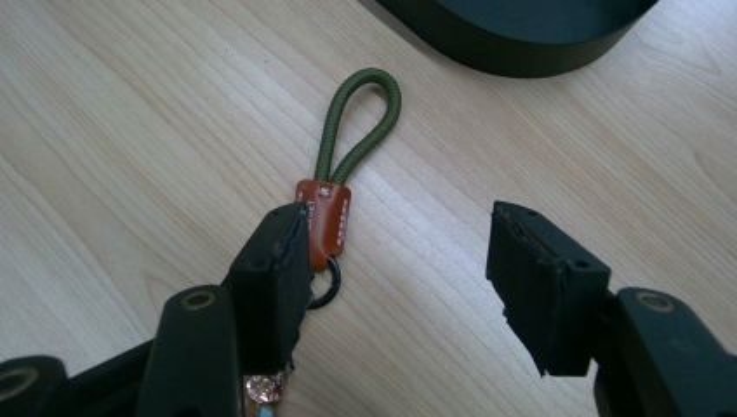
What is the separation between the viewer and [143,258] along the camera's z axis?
0.176 meters

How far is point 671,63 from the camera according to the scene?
0.675 feet

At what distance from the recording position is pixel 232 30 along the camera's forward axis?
20.3cm

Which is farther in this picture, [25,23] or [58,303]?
[25,23]

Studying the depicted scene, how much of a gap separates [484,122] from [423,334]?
11.0cm

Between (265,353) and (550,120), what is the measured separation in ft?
0.605

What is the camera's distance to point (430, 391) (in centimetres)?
16.6

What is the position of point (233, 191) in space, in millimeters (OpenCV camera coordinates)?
(-65, -8, 184)

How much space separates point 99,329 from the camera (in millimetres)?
169

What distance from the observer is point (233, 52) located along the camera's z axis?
200 mm

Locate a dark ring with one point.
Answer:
(327, 289)

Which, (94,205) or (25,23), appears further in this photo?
(25,23)

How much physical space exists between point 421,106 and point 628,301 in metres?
0.149

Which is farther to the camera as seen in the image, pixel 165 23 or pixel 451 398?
pixel 165 23

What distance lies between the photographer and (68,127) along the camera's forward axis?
18.9cm

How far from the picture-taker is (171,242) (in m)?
0.178

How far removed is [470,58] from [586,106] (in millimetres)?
67

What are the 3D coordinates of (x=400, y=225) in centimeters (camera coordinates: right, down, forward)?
(1.6, 0.8, 18.2)
